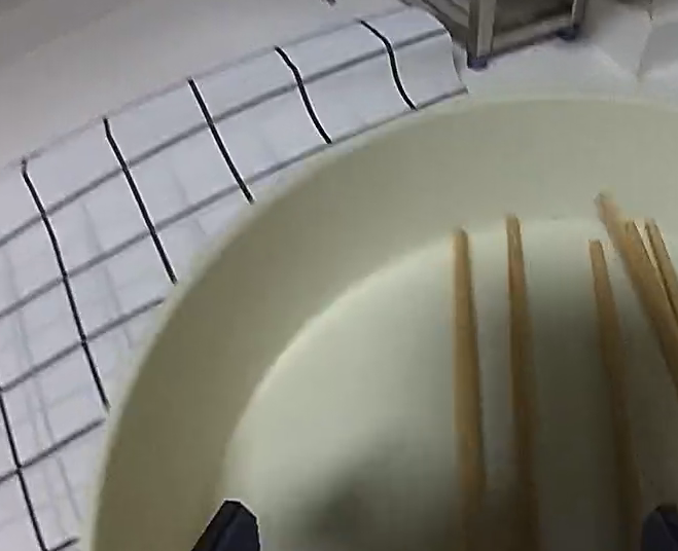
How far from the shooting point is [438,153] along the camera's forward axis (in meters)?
0.21

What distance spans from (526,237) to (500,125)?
4.8 centimetres

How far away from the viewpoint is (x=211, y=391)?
0.18 m

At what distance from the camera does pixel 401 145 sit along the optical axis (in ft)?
0.65

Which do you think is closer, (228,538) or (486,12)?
(228,538)

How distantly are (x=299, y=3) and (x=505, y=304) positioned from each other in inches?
10.96

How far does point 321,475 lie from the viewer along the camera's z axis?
0.19 metres

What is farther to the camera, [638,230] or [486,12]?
[486,12]

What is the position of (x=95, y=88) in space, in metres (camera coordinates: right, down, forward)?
(-0.156, -0.119, 0.366)

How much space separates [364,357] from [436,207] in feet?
0.19

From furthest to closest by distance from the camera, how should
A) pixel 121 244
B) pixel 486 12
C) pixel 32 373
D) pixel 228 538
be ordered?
pixel 486 12 > pixel 121 244 > pixel 32 373 > pixel 228 538

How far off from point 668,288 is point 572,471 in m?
0.08

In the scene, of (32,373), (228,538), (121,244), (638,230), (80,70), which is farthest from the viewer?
(80,70)

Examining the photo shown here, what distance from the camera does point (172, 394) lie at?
0.539 ft

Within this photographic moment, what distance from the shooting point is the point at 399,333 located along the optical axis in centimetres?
21.3

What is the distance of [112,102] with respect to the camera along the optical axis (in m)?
0.35

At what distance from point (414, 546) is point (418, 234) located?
10.8 cm

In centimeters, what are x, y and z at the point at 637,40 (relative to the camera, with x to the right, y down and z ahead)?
(16.3, -13.9, 31.3)

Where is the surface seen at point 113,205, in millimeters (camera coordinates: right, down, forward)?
(-110, -36, 292)

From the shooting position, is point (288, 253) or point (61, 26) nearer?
point (288, 253)

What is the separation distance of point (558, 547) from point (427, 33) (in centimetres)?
24.6

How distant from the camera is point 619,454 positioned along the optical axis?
0.588 ft

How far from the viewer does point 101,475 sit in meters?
0.14
